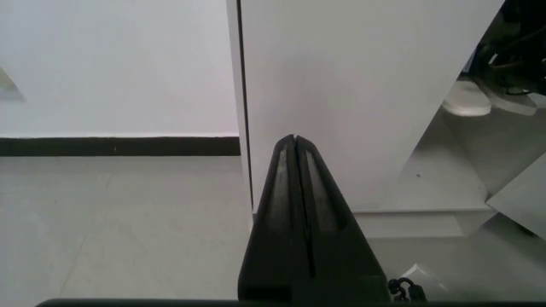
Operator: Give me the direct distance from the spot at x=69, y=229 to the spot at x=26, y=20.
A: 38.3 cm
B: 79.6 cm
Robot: A
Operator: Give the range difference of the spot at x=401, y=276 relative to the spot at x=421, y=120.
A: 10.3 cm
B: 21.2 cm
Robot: B
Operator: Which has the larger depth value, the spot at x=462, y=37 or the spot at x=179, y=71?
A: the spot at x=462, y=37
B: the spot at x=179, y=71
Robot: B
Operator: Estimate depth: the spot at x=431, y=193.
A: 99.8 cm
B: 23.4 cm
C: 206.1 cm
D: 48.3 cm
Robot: D
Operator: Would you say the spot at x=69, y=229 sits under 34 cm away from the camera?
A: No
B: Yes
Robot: A
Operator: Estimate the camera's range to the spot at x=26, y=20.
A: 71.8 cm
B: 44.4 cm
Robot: B
